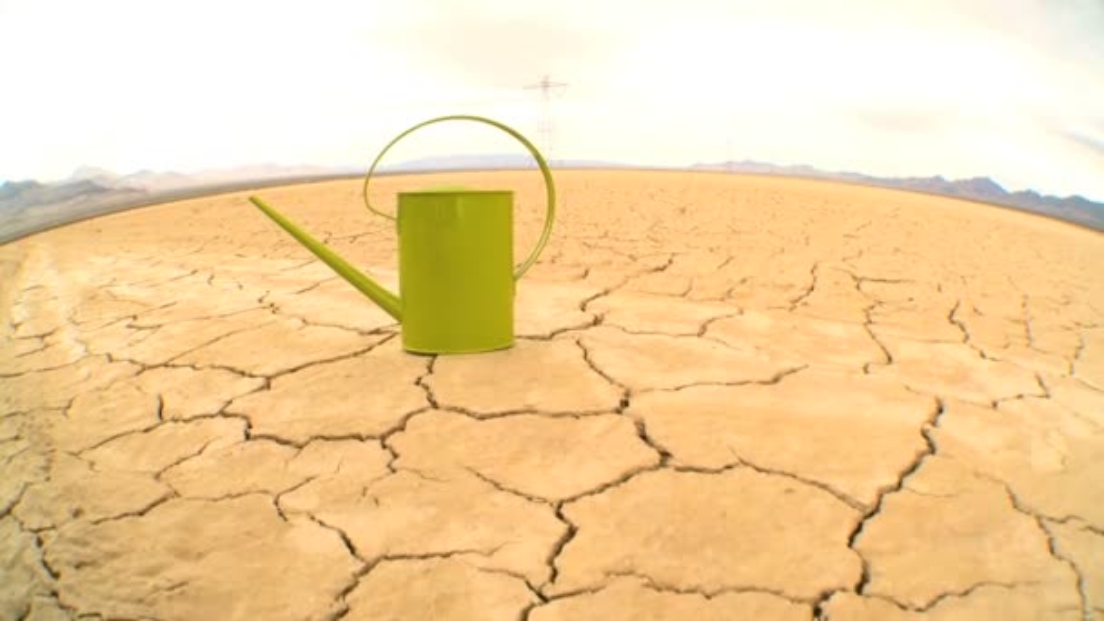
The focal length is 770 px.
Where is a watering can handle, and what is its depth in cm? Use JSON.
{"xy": [509, 131], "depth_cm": 88.7}
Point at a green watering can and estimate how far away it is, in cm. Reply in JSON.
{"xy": [445, 260], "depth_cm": 89.6}
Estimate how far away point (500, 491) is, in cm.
67.6
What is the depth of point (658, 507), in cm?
65.2
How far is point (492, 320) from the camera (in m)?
0.941
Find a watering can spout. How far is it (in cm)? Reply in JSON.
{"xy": [336, 262], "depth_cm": 92.7}
